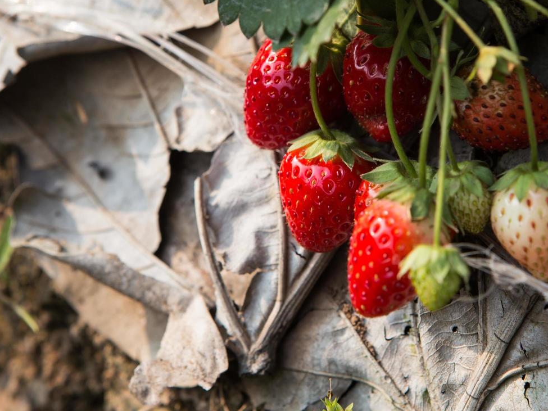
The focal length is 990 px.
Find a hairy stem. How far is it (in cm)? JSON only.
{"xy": [443, 127], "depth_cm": 25.2}
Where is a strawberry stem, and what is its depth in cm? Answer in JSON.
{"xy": [446, 73], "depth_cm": 25.2}
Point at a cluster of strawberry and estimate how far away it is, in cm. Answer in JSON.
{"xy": [393, 193], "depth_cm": 27.0}
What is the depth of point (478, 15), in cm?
31.4
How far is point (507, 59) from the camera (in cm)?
25.0
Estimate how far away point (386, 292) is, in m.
0.271
